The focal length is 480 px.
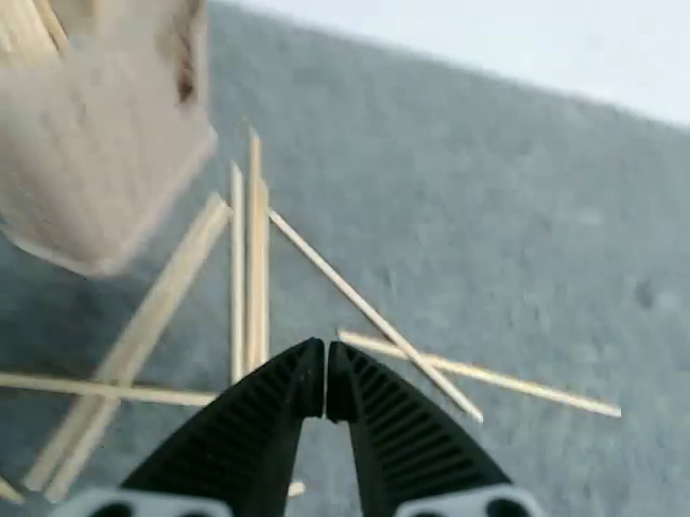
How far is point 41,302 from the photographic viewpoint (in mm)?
273

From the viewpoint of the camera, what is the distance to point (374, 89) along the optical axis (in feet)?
1.383

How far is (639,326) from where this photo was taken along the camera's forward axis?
1.171 ft

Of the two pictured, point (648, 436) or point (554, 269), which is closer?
point (648, 436)

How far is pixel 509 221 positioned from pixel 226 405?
1.059 feet

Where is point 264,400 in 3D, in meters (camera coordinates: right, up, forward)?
(-0.019, -0.029, 0.101)

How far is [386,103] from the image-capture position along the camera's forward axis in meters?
0.416

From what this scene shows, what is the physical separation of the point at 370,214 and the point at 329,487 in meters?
0.182

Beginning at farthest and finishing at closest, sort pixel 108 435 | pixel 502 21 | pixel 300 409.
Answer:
1. pixel 502 21
2. pixel 108 435
3. pixel 300 409

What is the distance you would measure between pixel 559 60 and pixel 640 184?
13.6 cm

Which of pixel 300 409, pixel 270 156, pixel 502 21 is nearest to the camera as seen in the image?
pixel 300 409

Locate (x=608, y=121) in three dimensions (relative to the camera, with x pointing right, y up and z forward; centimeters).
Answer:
(24.0, 13.2, 46.6)

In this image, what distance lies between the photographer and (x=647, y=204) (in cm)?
42.1

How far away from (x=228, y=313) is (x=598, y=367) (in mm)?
249

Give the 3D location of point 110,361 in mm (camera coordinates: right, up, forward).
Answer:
(-135, -56, 267)

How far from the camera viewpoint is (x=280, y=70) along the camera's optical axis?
0.409m

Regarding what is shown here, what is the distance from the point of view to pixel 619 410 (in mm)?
320

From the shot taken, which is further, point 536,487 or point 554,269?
point 554,269

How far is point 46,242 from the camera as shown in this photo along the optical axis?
0.261m

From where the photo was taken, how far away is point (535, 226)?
383 millimetres

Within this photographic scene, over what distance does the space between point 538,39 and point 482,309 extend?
26.3 cm

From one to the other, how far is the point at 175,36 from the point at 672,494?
390 mm

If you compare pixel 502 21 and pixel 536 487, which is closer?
pixel 536 487
